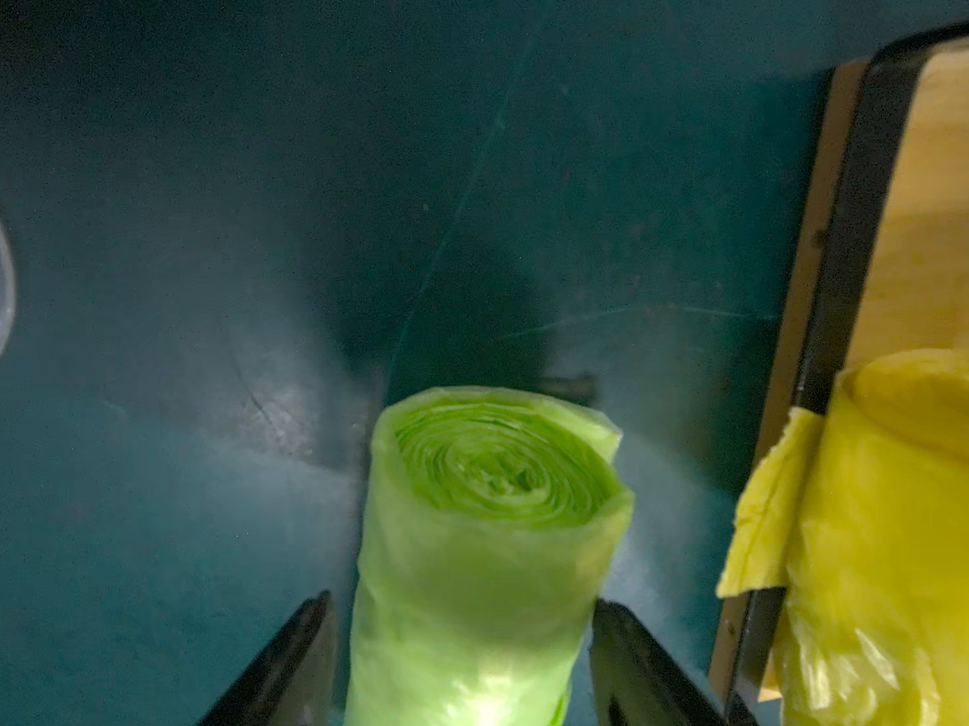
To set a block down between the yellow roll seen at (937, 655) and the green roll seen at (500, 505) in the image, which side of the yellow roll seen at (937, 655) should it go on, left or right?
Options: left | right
left
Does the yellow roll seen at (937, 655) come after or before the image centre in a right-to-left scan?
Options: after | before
before
